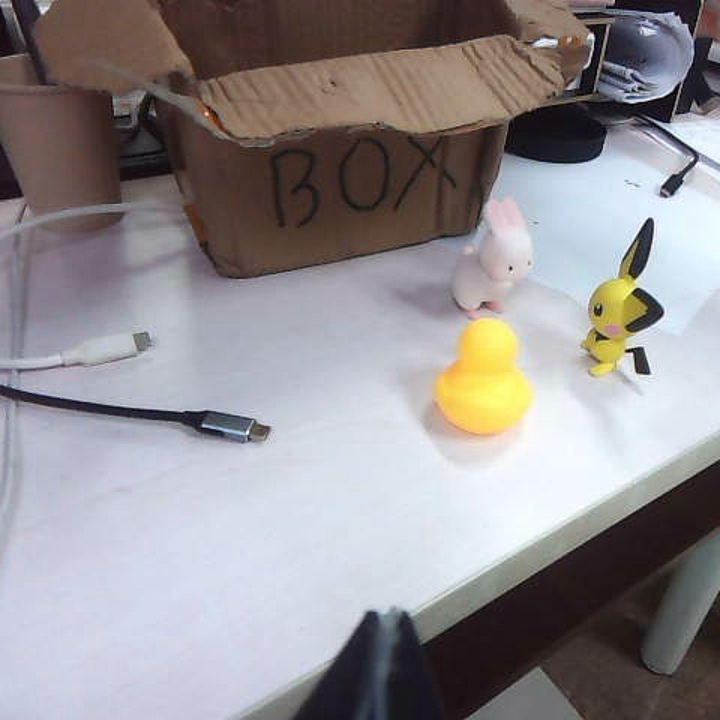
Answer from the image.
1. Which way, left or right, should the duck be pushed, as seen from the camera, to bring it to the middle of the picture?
left
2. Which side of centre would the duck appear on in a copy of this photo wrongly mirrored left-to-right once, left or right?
left
